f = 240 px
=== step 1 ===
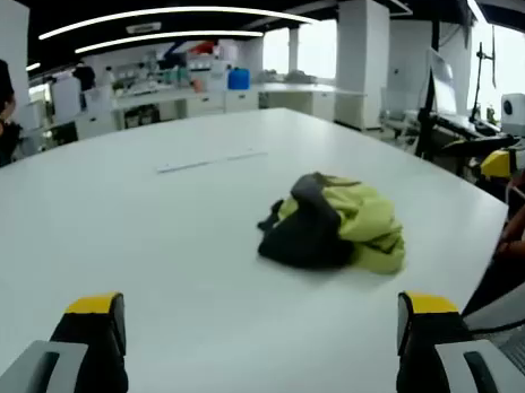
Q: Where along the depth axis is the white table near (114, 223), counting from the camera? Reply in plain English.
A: It's about 35.1cm away.
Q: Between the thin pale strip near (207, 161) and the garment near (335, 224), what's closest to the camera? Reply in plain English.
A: The garment sits closer.
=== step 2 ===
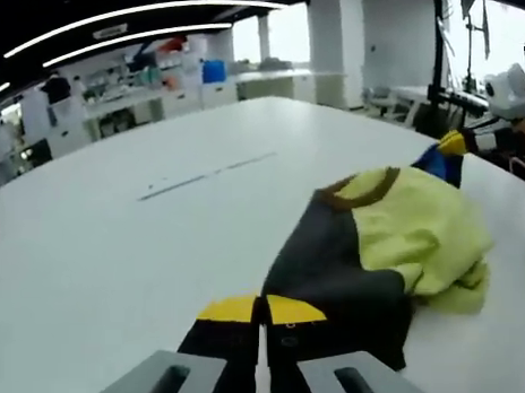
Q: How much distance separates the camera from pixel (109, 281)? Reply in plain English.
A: It's 22.7cm away.
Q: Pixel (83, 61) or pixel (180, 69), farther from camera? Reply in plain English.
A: Pixel (83, 61) is further.
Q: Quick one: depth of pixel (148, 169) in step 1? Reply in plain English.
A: 54.1cm.
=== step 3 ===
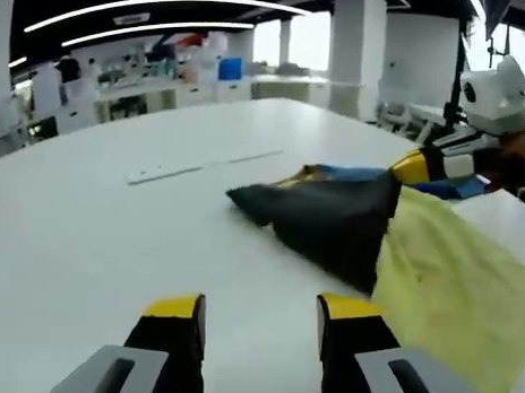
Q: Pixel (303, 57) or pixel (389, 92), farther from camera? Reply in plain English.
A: Pixel (303, 57) sits farther back.
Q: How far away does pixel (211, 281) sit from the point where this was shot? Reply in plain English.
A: Its depth is about 20.0cm.
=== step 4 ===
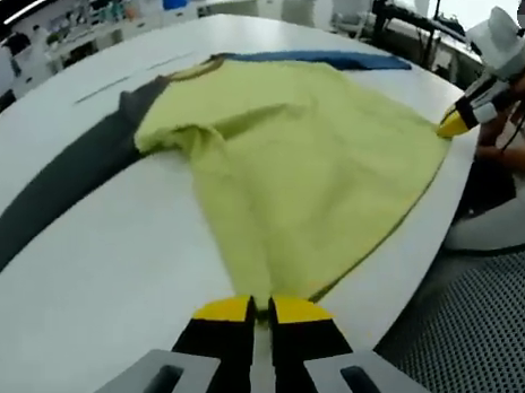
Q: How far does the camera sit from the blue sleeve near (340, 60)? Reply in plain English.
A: It's 38.6cm away.
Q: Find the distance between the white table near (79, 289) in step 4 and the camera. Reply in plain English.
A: That's 13.5cm.
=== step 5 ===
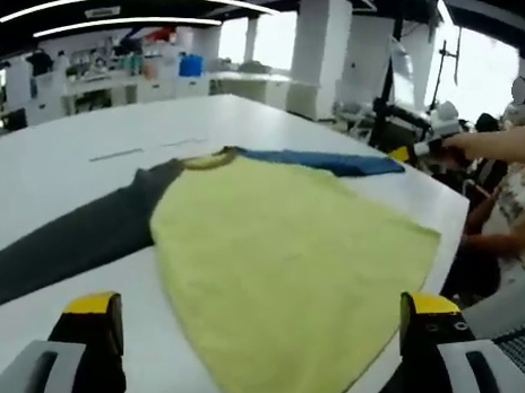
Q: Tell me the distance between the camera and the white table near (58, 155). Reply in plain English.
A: Maybe 42.8cm.
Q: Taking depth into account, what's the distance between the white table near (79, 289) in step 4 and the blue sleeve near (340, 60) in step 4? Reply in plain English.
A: Best guess: 50.5cm.
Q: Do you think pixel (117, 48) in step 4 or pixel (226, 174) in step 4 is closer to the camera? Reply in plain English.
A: It's pixel (226, 174) in step 4.
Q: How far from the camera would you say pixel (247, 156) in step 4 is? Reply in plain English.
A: Pixel (247, 156) in step 4 sits about 22.1cm away.
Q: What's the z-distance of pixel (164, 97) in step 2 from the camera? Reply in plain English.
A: Estimated at 197.2cm.
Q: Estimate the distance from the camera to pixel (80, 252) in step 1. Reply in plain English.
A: Roughly 28.0cm from the viewpoint.
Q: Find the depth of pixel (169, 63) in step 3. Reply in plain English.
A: Estimated at 464.5cm.
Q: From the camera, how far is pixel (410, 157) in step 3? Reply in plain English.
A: About 22.2cm from the camera.
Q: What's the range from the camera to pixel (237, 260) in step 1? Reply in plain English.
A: Somewhere near 29.4cm.
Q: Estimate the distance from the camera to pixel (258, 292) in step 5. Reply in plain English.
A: It's about 21.3cm away.
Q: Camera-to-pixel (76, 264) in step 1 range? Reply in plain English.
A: Pixel (76, 264) in step 1 sits about 25.8cm away.
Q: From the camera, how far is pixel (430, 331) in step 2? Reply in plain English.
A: The camera is 15.2cm from pixel (430, 331) in step 2.
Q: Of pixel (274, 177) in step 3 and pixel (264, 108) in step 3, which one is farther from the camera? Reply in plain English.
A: That's pixel (264, 108) in step 3.
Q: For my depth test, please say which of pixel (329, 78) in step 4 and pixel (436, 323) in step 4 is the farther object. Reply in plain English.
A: The more distant is pixel (329, 78) in step 4.
